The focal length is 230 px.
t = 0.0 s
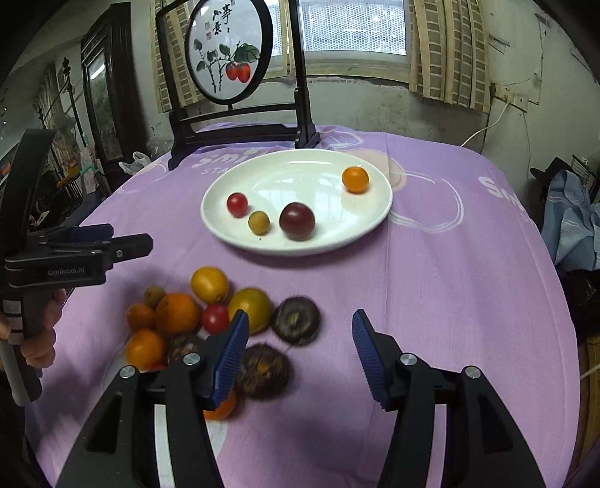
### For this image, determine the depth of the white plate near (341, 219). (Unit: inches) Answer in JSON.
{"result_in": 11.1}

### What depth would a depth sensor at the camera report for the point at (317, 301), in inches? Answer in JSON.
{"result_in": 8.3}

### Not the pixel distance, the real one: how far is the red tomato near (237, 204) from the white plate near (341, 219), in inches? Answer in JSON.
{"result_in": 5.3}

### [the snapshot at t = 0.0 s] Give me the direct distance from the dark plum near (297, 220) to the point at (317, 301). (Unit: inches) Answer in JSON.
{"result_in": 3.4}

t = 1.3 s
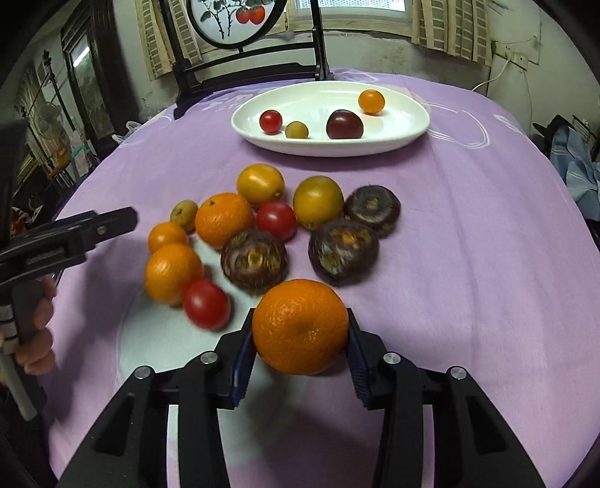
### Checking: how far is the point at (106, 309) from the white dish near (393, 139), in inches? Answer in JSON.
{"result_in": 12.1}

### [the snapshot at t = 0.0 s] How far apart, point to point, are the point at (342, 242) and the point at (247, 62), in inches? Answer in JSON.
{"result_in": 15.3}

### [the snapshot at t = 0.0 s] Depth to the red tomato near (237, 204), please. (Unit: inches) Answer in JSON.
{"result_in": 11.3}

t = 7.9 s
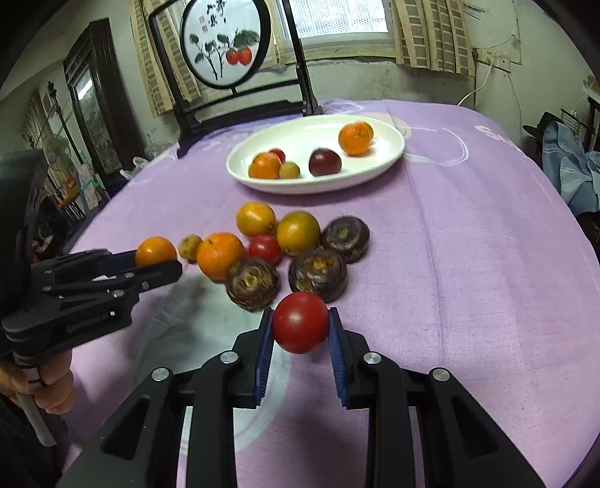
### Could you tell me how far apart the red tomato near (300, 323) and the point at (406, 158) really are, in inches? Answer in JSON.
{"result_in": 10.8}

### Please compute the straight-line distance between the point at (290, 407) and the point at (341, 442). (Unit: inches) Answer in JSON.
{"result_in": 1.6}

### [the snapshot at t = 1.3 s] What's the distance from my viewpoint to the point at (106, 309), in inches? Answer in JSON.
{"result_in": 6.0}

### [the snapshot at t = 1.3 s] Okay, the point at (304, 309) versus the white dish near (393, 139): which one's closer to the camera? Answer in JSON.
{"result": "point at (304, 309)"}

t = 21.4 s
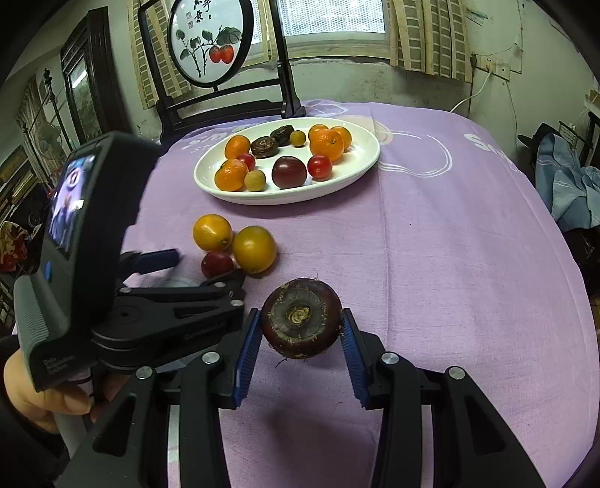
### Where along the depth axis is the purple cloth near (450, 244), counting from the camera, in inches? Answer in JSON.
{"result_in": 7.1}

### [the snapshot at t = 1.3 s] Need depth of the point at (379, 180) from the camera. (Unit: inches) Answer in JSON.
{"result_in": 7.7}

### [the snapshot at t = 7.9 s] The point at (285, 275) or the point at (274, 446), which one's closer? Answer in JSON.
{"result": "point at (274, 446)"}

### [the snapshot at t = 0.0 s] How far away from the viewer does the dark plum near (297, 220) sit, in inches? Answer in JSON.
{"result_in": 9.5}

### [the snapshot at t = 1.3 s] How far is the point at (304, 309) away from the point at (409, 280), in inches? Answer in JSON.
{"result_in": 3.3}

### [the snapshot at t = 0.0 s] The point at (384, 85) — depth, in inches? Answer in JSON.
{"result_in": 29.1}

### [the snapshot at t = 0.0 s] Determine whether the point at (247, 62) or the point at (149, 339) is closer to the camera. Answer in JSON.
{"result": "point at (149, 339)"}

